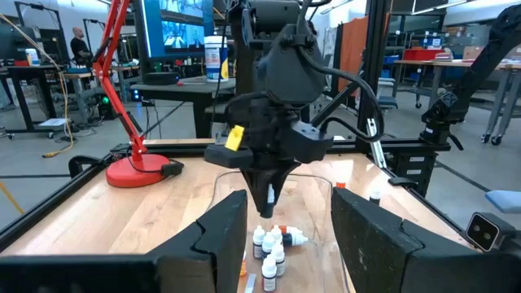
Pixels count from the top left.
fingertips → the yellow label @ <232, 145>:
0.204 m
